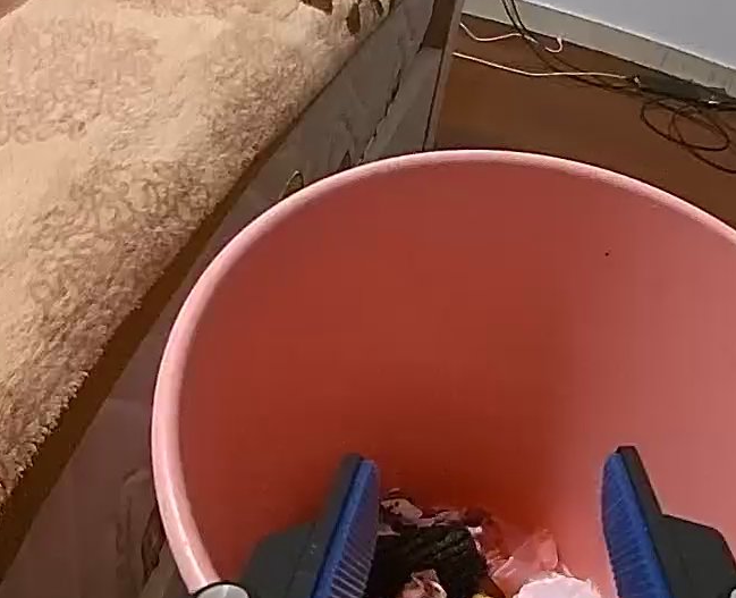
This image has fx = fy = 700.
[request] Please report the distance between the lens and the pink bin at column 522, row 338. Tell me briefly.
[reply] Looks like 293 millimeters.
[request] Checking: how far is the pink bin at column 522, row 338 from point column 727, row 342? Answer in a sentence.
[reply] That's roughly 88 millimeters.
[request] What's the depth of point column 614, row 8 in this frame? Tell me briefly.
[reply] About 1478 millimeters from the camera.
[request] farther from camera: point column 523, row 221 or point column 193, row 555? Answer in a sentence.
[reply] Point column 523, row 221 is deeper.
